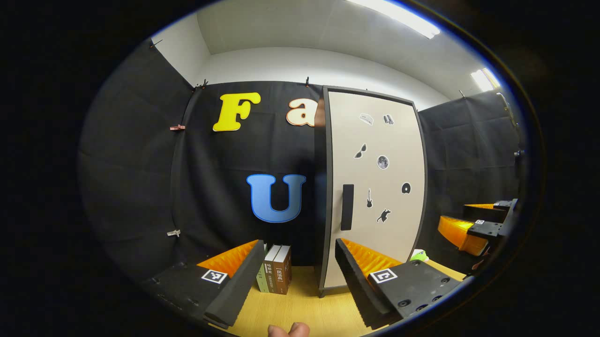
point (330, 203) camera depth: 413 millimetres
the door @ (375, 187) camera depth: 411 millimetres
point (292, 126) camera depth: 874 millimetres
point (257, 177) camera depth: 810 millimetres
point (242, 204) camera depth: 778 millimetres
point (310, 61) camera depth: 954 millimetres
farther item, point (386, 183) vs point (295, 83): point (295, 83)
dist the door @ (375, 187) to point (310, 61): 1249 millimetres
